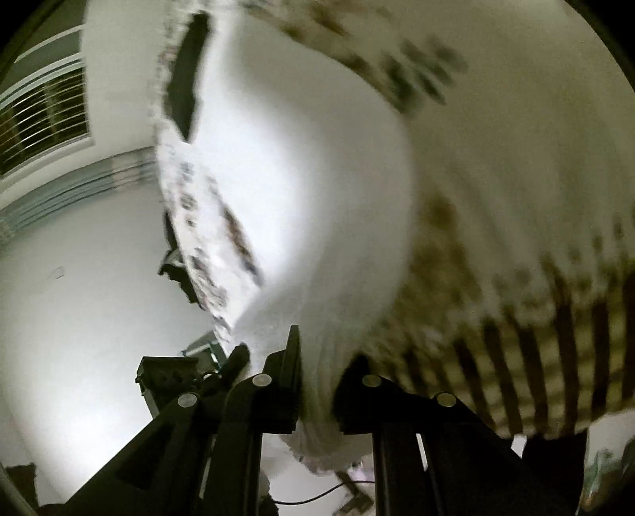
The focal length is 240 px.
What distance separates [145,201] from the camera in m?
1.872

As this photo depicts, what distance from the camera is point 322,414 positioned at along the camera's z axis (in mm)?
80

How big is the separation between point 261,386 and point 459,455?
2.61 inches

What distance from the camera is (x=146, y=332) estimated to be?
4.837ft

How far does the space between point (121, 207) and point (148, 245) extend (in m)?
0.543

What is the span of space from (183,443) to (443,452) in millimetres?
69

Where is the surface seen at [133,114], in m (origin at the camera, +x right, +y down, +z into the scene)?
(-1.361, -1.169, 1.164)

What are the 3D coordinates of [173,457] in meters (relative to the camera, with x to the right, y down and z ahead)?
(-0.036, 0.048, 0.040)

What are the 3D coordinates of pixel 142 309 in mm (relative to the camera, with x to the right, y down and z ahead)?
(-1329, 308, 1524)

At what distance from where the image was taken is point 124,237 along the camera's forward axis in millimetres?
1673

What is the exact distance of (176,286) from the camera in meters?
1.714

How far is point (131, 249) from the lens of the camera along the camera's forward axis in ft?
5.506

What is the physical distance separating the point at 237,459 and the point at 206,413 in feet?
0.088

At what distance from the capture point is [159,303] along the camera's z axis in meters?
1.596

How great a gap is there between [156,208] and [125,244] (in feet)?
1.517

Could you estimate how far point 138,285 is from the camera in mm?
1590

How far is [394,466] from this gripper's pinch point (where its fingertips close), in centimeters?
8.9

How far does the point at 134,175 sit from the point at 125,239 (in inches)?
22.44

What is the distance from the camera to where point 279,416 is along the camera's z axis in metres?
0.062
